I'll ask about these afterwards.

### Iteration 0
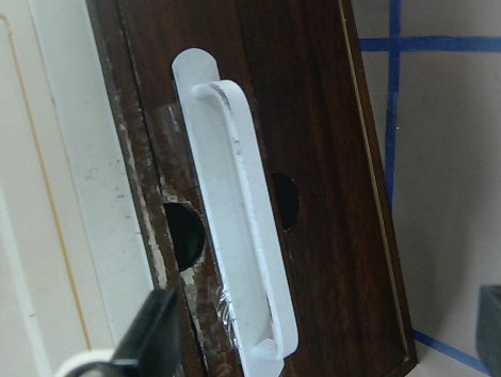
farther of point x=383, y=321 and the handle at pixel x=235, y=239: point x=383, y=321
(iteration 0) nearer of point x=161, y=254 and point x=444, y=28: point x=161, y=254

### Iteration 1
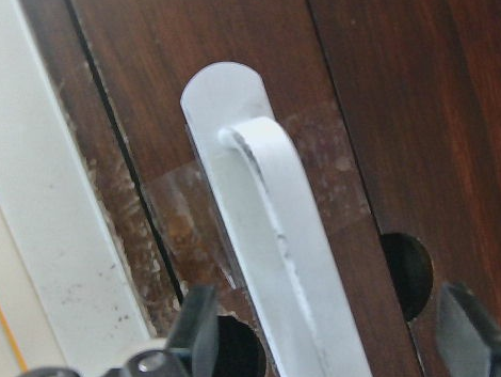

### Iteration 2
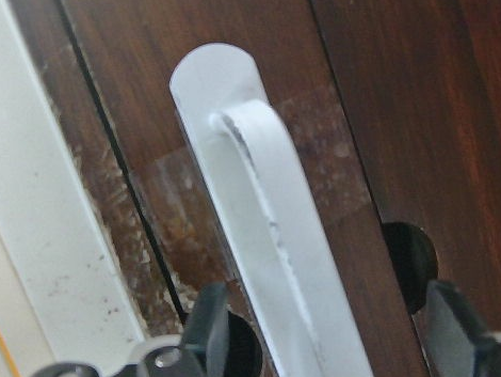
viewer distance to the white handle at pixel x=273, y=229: 14.0 centimetres
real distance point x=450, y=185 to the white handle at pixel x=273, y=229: 9.2 centimetres
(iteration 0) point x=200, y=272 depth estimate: 28.5 centimetres
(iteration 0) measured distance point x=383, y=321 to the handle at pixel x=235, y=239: 16.3 centimetres

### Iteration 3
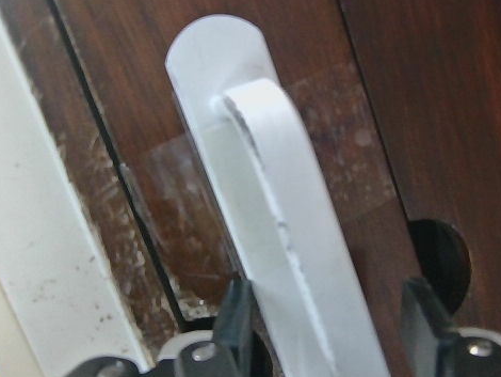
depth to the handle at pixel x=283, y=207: 11.7 centimetres
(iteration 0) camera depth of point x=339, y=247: 35.7 centimetres
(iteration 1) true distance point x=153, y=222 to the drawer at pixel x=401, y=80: 10.9 centimetres
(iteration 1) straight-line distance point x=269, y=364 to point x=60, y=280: 7.8 centimetres
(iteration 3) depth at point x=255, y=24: 14.7 centimetres
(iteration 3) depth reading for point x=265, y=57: 14.5 centimetres
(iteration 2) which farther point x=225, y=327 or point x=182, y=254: point x=182, y=254
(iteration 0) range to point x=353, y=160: 36.8 centimetres
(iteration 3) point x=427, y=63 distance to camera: 16.2 centimetres
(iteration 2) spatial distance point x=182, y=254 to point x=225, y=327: 3.8 centimetres
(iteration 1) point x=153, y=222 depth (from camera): 16.9 centimetres
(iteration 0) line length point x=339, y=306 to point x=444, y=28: 20.5 centimetres
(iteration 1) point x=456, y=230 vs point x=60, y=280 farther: point x=456, y=230
